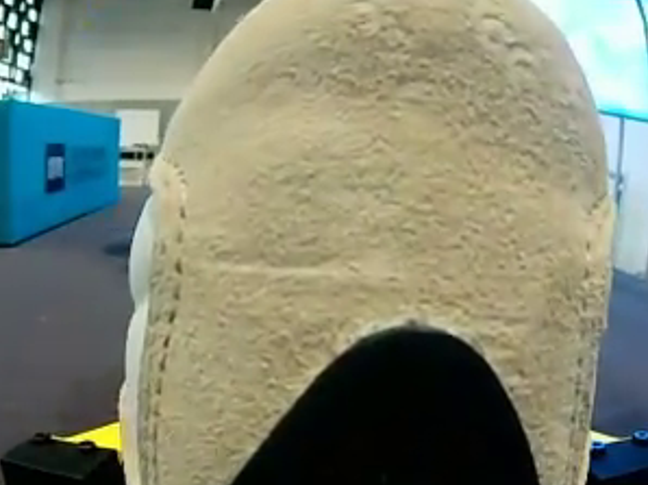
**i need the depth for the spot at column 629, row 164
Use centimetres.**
284.5

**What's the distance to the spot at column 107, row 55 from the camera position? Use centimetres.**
579.7

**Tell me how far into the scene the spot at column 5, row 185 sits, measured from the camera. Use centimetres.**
35.1

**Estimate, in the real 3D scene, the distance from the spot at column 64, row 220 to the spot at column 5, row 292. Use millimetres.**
259

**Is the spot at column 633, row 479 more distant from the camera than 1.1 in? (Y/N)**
Y.

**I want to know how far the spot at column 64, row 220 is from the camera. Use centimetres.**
48.6

